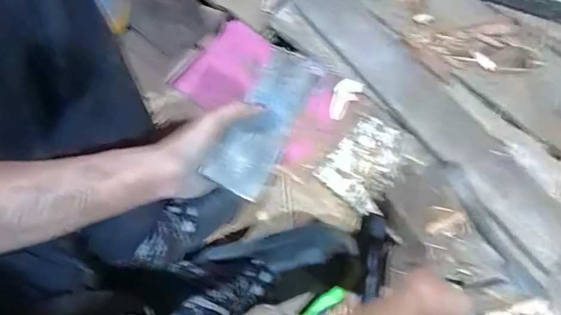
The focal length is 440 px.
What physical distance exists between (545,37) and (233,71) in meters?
0.619

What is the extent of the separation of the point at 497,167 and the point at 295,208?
1.163 ft

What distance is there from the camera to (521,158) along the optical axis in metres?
0.777

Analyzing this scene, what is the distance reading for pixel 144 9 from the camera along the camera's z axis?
871 millimetres

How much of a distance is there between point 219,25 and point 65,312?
634mm

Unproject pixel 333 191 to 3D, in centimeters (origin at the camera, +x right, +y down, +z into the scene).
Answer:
(9.3, 5.8, 76.1)

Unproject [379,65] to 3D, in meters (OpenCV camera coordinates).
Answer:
(0.186, -0.173, 0.825)

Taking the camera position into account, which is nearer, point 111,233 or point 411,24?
point 111,233

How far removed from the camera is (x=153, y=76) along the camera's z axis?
0.833 meters

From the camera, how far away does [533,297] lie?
0.710 meters

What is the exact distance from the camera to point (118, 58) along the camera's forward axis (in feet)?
1.782

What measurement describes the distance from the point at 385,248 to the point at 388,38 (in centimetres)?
41.0

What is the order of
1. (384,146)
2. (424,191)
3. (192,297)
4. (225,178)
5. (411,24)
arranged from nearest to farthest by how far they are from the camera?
(225,178) < (192,297) < (424,191) < (384,146) < (411,24)

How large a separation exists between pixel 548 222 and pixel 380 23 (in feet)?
1.553

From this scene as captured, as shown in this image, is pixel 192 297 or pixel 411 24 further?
pixel 411 24

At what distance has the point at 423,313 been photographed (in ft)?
1.576

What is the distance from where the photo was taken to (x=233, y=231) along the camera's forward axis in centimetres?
71.8

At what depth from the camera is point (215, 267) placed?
618mm

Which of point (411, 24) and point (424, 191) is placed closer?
point (424, 191)

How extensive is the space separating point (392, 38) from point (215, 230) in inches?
19.89

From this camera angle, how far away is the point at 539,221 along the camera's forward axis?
0.738 m

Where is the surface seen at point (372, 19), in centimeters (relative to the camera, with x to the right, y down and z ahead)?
(18.4, -27.7, 88.5)

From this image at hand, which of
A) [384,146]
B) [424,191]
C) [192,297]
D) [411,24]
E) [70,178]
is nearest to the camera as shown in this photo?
[70,178]
